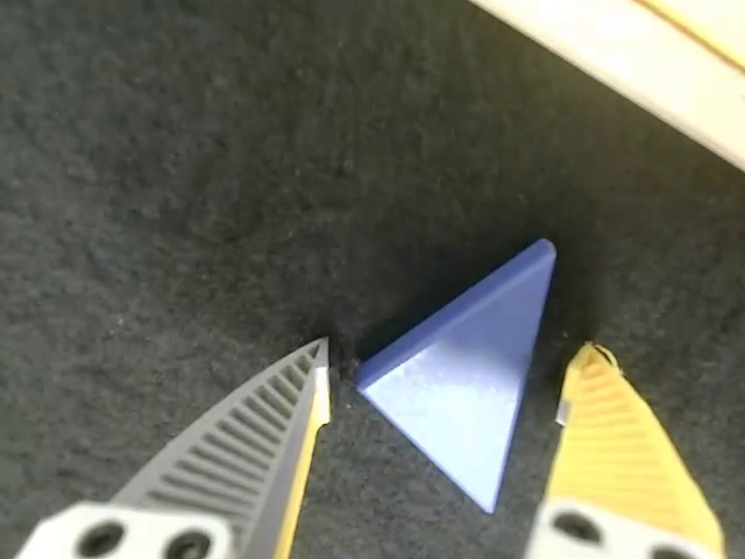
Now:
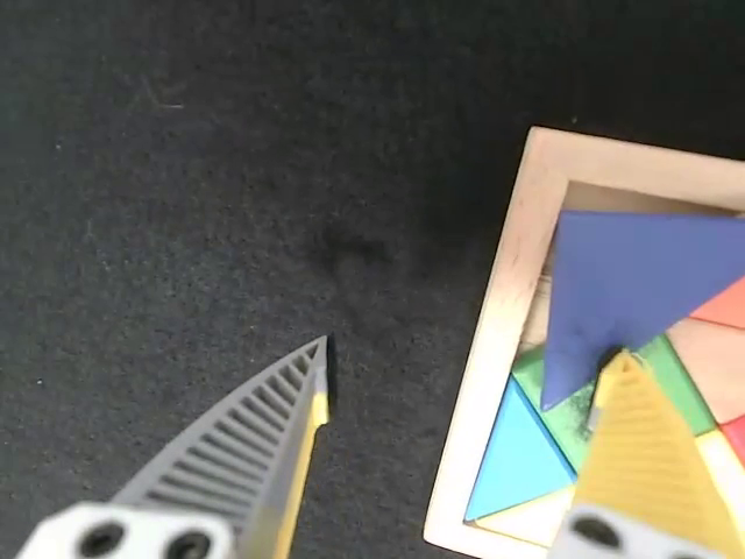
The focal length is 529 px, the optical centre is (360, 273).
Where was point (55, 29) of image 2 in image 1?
out of view
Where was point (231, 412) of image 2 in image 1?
on the gripper
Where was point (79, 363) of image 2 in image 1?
out of view
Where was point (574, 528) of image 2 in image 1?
on the gripper
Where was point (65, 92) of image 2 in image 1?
out of view
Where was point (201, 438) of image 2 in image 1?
on the gripper
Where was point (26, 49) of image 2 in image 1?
out of view
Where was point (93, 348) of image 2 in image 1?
out of view
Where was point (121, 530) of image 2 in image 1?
on the gripper
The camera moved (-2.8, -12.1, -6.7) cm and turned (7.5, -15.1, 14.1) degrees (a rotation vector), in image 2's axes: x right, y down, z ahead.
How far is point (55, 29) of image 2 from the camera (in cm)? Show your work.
Same point in image 1: out of view, so can't triangulate
Estimated depth: about 12.4 cm
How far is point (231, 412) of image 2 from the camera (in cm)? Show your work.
Same point in image 1: it moves with the camera, so can't triangulate
Estimated depth: about 10.0 cm
